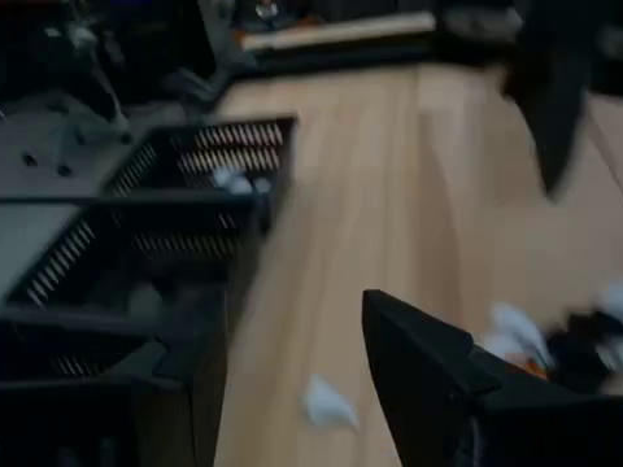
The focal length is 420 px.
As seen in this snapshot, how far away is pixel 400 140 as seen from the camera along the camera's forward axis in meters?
0.402

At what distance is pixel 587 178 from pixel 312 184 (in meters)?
0.209

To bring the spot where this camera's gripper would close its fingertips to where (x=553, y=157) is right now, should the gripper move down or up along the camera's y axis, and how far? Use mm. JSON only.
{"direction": "up", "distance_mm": 50}

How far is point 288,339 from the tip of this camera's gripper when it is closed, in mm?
159

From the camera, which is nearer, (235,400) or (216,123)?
(235,400)

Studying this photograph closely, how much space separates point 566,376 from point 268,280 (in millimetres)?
182

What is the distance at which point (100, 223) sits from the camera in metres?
0.323

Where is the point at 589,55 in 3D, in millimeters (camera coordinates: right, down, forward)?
(108, -70, 172)

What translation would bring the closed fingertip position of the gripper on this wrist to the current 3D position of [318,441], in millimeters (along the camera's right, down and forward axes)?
(2, 86, 104)

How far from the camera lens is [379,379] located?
0.313 ft

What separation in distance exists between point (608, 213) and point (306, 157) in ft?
0.786

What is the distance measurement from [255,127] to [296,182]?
0.062 metres

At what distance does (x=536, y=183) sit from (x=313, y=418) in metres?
0.241

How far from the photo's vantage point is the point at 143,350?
67mm

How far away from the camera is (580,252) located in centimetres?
27.6

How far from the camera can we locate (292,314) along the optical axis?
0.275 m

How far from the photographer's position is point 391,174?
0.366m

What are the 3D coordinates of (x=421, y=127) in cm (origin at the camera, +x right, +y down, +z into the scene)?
(10.4, -10.1, 41.1)

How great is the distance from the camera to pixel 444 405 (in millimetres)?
70

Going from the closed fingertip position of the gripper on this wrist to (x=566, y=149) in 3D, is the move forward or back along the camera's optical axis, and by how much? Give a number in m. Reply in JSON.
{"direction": "forward", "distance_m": 0.058}

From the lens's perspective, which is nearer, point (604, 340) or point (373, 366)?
point (373, 366)

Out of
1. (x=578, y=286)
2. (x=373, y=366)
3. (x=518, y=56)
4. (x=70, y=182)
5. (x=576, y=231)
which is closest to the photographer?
(x=373, y=366)

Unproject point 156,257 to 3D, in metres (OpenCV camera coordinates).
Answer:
(-0.129, 0.020, 0.339)

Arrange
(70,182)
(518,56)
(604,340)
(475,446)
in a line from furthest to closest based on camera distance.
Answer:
(70,182) → (604,340) → (518,56) → (475,446)

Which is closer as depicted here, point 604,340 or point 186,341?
point 186,341

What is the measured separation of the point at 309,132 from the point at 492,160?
179 millimetres

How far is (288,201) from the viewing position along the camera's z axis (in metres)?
0.363
